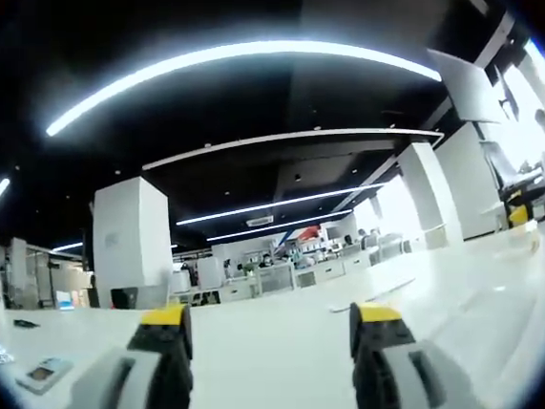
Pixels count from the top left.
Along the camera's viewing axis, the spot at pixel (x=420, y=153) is 137 in out.
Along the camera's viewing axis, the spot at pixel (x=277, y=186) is 178 in out.
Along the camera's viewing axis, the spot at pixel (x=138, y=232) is 91 in out.
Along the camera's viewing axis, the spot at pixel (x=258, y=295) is 84 in out.
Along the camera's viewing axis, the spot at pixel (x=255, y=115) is 103 in out.
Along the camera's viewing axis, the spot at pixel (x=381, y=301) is 16 in out.
